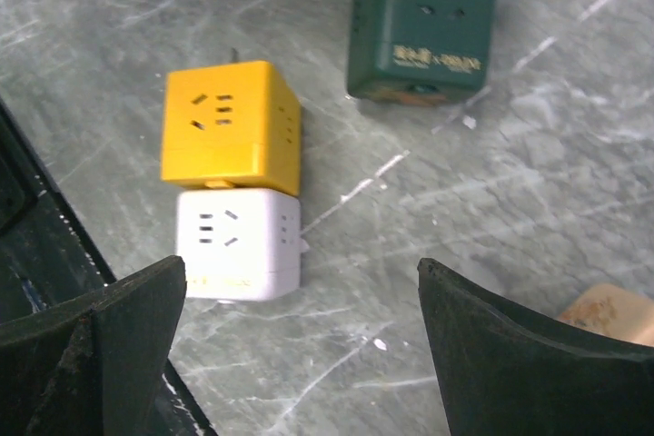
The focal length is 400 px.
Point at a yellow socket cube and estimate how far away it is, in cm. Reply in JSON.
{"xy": [232, 115], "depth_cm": 19.4}
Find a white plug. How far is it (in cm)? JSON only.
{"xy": [239, 245], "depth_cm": 20.0}
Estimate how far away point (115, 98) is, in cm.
28.4
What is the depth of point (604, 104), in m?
0.209
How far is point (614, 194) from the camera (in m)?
0.209
